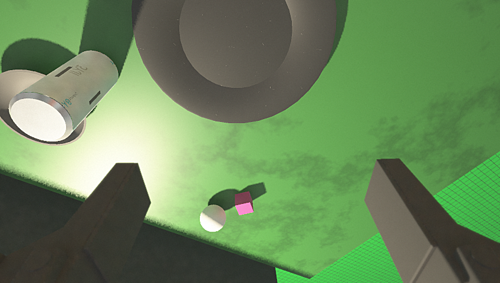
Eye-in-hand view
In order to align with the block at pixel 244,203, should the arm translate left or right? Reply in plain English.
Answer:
The block at pixel 244,203 lies to the gripper's left.
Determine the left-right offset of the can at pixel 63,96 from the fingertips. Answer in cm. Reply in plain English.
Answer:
Measured sideways from the fingers, the position of the can at pixel 63,96 is 17.9 cm left.
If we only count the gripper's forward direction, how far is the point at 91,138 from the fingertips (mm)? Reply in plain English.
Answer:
Along the gripper's pointing direction, the point at 91,138 lies ahead of the fingertips by 278 mm.
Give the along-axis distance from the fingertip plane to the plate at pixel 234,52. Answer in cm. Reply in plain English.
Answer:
To be level with the plate at pixel 234,52, the gripper must still advance 28.6 cm.
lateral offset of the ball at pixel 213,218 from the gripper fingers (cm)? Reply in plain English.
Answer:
The lateral move that lines the hand up with the ball at pixel 213,218 is 7.2 cm left.
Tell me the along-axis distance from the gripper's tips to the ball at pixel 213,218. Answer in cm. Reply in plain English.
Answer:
The fingertips would draw level with the ball at pixel 213,218 after a forward move of 25.4 cm.
